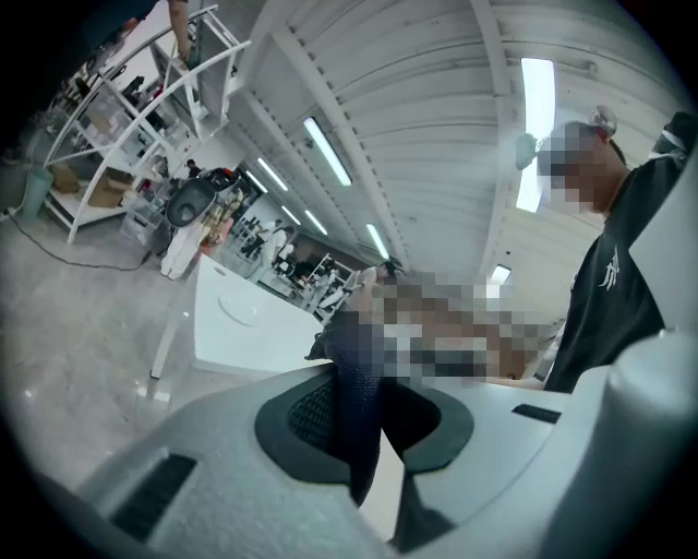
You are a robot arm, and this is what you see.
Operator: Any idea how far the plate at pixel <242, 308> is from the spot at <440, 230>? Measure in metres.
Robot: About 3.19 m
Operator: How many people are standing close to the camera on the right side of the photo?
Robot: just one
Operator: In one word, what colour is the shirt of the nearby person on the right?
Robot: black
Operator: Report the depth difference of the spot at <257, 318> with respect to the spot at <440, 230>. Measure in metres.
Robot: About -2.22 m
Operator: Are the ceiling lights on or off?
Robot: they are on
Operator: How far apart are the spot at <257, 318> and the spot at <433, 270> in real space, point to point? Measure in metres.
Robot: About 4.46 m
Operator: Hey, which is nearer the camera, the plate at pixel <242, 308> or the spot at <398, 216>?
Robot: The plate at pixel <242, 308>
